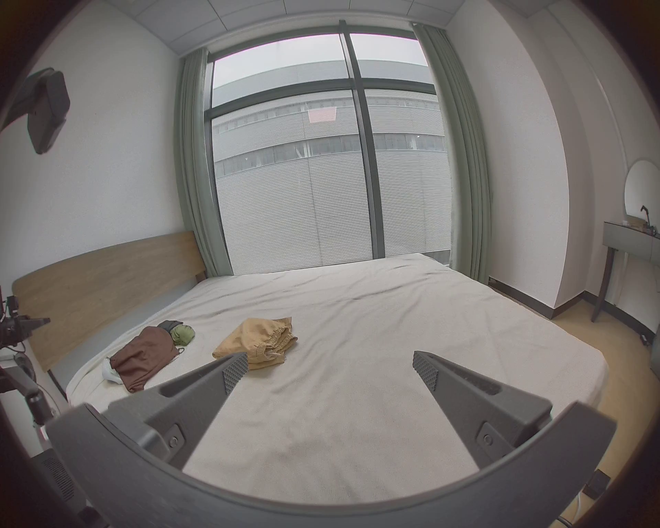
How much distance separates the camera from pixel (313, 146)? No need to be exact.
It's 1.4 meters away.

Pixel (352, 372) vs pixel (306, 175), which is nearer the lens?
Pixel (352, 372) is closest.

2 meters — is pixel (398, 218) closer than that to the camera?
Yes

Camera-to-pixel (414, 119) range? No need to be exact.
Pixel (414, 119) sits about 1.2 meters away.

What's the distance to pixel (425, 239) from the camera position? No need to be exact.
Depth: 1.5 meters.

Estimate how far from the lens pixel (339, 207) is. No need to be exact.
The camera is 1.5 meters from pixel (339, 207).

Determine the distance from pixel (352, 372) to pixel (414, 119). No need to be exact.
Looks like 1.9 meters.

